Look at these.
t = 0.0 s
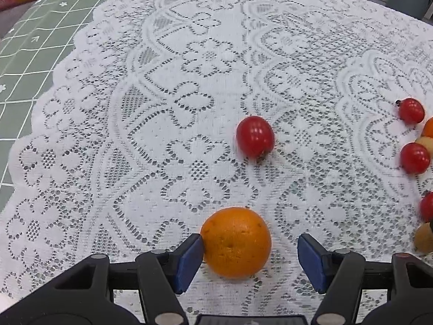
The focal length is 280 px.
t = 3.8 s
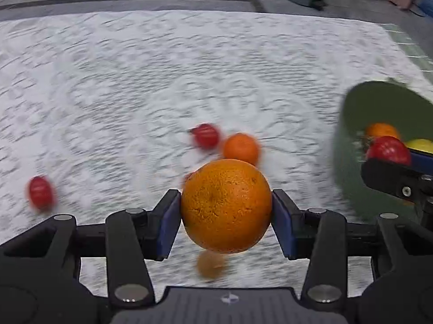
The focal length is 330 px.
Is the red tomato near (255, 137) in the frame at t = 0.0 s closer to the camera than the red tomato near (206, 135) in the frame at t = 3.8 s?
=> Yes
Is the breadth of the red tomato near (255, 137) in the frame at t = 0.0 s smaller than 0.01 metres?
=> No
